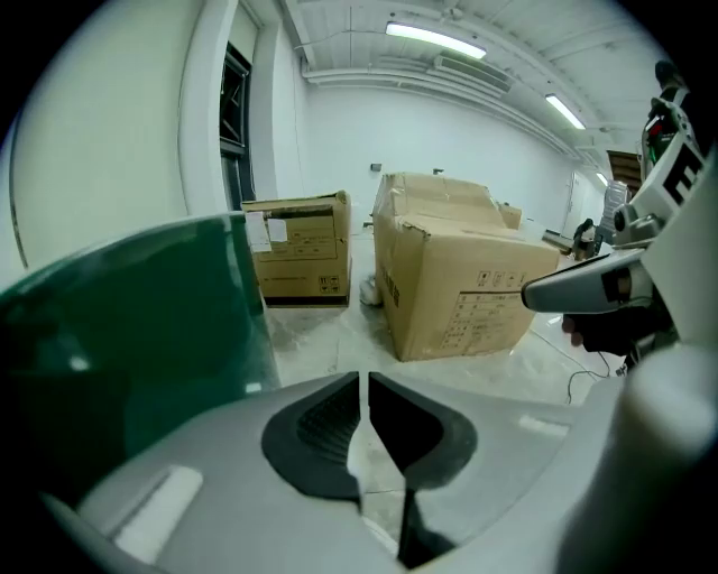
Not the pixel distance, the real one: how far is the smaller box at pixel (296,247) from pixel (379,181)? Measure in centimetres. 232.3
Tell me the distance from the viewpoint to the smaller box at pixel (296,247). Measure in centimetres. 68.4
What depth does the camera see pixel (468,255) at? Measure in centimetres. 36.3
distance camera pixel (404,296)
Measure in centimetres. 48.9
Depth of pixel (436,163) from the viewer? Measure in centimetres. 220.3
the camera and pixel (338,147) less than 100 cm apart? No
